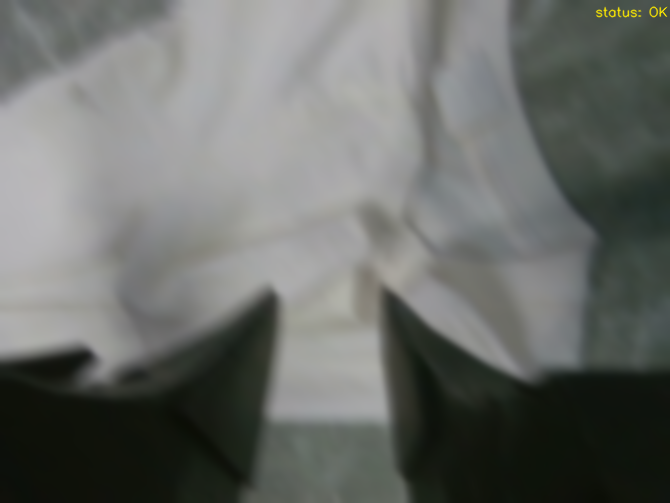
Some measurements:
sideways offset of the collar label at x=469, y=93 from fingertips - 6 centimeters to the right
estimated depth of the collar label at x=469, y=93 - 18 centimeters
